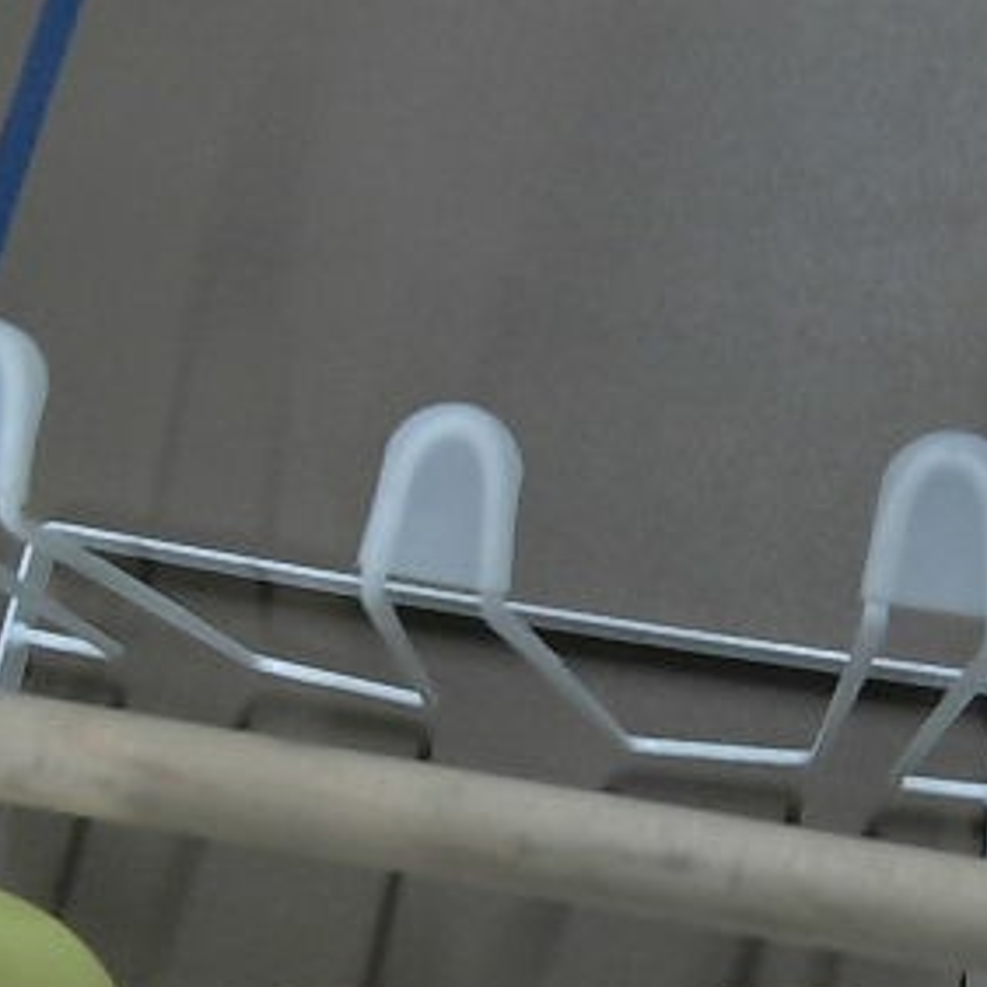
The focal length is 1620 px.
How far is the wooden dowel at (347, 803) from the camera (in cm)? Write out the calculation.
Actual span ≈ 1.3 cm
Endpoints: (338, 858), (356, 755)
Span in the image = sqrt((356 - 338)^2 + (858 - 755)^2) = 105 px
Depth = focal length * actual span / span in the image = 1620 * 1.3 / 105 = 20.1 cm
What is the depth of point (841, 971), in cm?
35.9
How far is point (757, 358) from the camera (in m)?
0.389
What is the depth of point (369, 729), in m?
0.371
